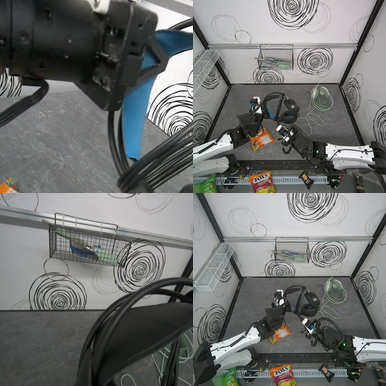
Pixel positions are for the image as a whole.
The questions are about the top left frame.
**Point (132, 83) nearer to the lens than point (12, 186)? (Y/N)**
Y.

**Which is the closer of the two, point (28, 18) or point (118, 99)?**
Closer: point (28, 18)

**So how far away from us is point (40, 160) in this picture? Answer in millimeters.**
Estimated at 448 mm.

**What's the camera depth reading for point (79, 149)? Answer in millimeters.**
Around 509 mm.

**Quick one: depth of point (26, 43)? Answer in millimeters.**
116 mm or so.

**Point (28, 18) and point (12, 186): distance? Answer in millimeters.**
Estimated: 317 mm.

